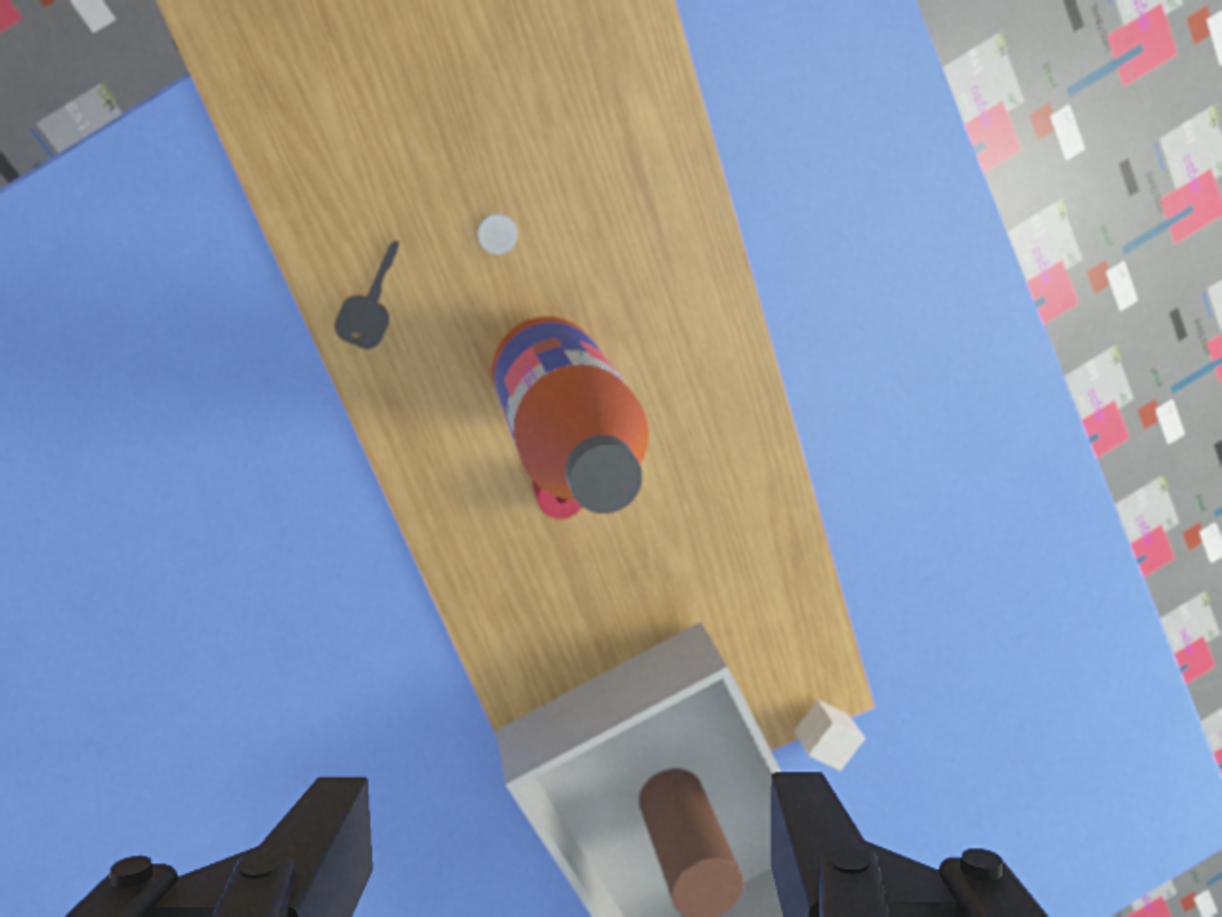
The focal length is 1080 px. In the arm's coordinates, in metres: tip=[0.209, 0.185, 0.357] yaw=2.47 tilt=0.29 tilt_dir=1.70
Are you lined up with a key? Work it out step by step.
Key: pixel (367, 310)
Where the gripper would land: (431, 272)
Gap right in the picture ~ -0.034 m
Gap up in the picture ~ -0.017 m
Picture right, in the arm's axes = (cos(yaw), sin(yaw)) = (cos(2.47), sin(2.47)) = (-0.783, 0.622)
Picture up, in the arm's axes = (-sin(yaw), cos(yaw)) = (-0.622, -0.783)
Move = gap right * picture right + gap up * picture up = -0.034 * (-0.783, 0.622) + (-0.017) * (-0.622, -0.783) = (0.037, -0.008) m
Target = tip + move = (0.209, 0.185) + (0.037, -0.008) = (0.246, 0.177) m
Distance to move = sqrt(0.037**2 + (-0.008)**2) = 0.038 m
Lined up (within 0.02 m)? 0.038 >= 0.02, so no
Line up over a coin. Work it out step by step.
Coin: pixel (497, 234)
Where the gripper would land: (431, 272)
Gap right in the picture ~ 0.035 m
Gap up in the picture ~ 0.019 m
Picture right, in the arm's axes = (cos(yaw), sin(yaw)) = (cos(2.47), sin(2.47)) = (-0.783, 0.622)
Picture up, in the arm's axes = (-sin(yaw), cos(yaw)) = (-0.622, -0.783)
Move = gap right * picture right + gap up * picture up = 0.035 * (-0.783, 0.622) + 0.019 * (-0.622, -0.783) = (-0.039, 0.007) m
Target = tip + move = (0.209, 0.185) + (-0.039, 0.007) = (0.170, 0.192) m
Distance to move = sqrt((-0.039)**2 + 0.007**2) = 0.040 m
Lined up before moving (within 0.02 m)? 0.040 >= 0.02, so no
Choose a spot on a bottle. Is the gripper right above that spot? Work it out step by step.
Bottle: pixel (571, 415)
Where the gripper would land: (431, 272)
Gap right in the picture ~ 0.050 m
Gap up in the picture ~ -0.038 m
Picture right, in the arm's axes = (cos(yaw), sin(yaw)) = (cos(2.47), sin(2.47)) = (-0.783, 0.622)
Picture up, in the arm's axes = (-sin(yaw), cos(yaw)) = (-0.622, -0.783)
Move = gap right * picture right + gap up * picture up = 0.050 * (-0.783, 0.622) + (-0.038) * (-0.622, -0.783) = (-0.016, 0.061) m
Target = tip + move = (0.209, 0.185) + (-0.016, 0.061) = (0.193, 0.246) m
Distance to move = sqrt((-0.016)**2 + 0.061**2) = 0.063 m
Lined up (within 0.02 m)? 0.063 >= 0.02, so no
